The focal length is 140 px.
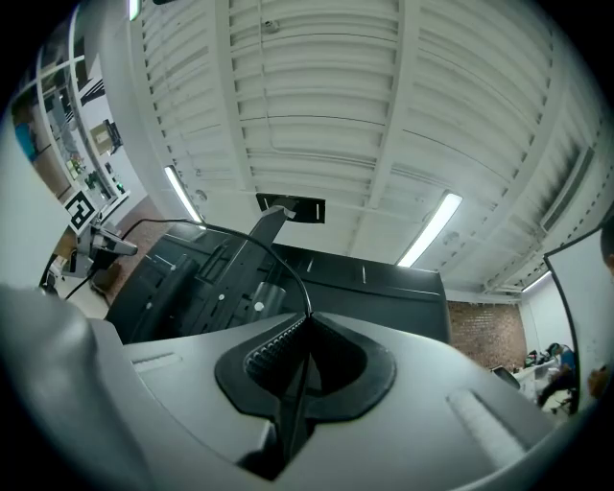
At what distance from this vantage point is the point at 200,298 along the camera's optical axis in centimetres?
23.9

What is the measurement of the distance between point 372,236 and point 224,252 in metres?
1.726

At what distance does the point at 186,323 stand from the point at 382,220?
5.760 feet

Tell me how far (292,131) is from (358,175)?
0.792 metres

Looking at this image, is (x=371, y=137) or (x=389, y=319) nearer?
(x=389, y=319)

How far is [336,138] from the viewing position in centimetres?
115.4

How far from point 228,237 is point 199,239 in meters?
0.134

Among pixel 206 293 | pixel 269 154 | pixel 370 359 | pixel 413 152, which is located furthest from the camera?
pixel 269 154

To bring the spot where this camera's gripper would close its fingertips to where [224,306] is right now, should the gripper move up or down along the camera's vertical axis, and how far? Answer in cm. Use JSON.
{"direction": "down", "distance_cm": 6.6}

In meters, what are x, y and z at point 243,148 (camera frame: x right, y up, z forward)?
(-0.741, 1.037, 1.349)

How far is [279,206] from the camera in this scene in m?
0.405

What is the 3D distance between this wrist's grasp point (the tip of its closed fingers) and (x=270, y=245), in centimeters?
24.1

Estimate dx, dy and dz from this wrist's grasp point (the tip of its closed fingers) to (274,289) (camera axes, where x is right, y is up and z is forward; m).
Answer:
(-0.047, -0.020, 0.104)

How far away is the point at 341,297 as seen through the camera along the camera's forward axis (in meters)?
0.329

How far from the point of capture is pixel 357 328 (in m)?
0.077

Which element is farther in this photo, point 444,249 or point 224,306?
point 444,249

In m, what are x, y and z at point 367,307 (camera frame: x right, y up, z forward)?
(0.135, -0.154, 0.308)

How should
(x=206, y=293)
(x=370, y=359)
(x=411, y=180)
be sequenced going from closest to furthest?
(x=370, y=359) → (x=206, y=293) → (x=411, y=180)

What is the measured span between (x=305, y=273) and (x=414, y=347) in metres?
0.340

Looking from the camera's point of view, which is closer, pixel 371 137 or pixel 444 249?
pixel 371 137

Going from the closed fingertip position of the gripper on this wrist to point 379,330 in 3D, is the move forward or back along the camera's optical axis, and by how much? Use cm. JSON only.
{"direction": "back", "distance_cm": 3.5}

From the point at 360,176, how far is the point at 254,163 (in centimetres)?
121.5

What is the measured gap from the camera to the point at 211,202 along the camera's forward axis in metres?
1.910

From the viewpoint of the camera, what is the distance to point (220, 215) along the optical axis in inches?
83.49

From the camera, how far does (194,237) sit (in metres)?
0.500

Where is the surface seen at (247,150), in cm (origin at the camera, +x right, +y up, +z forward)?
(-72.2, 105.0, 141.1)

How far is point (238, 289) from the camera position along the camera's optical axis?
25.4 centimetres
